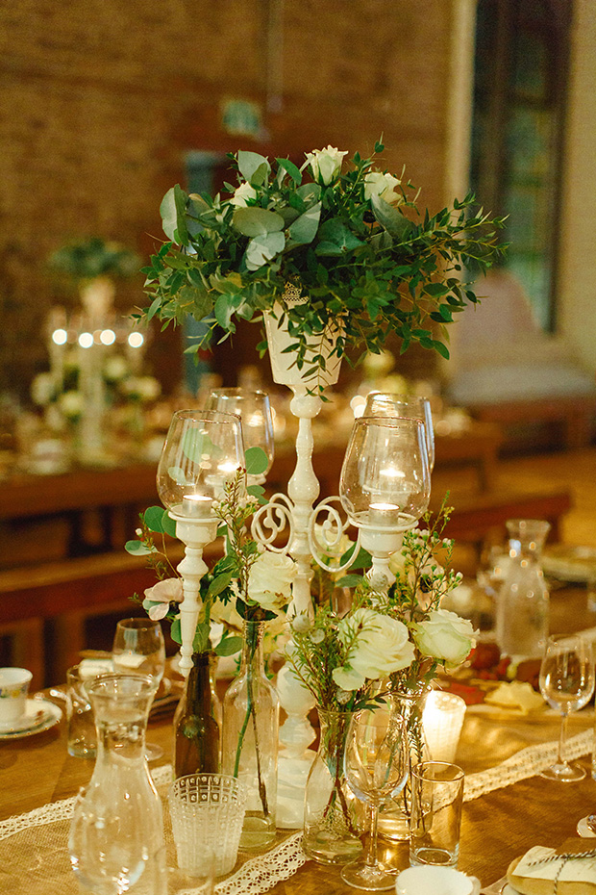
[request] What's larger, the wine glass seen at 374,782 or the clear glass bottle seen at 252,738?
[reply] the clear glass bottle
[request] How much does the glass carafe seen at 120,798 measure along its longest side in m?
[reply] 0.20 meters
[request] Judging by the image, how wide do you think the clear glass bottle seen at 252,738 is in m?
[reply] 0.06 meters
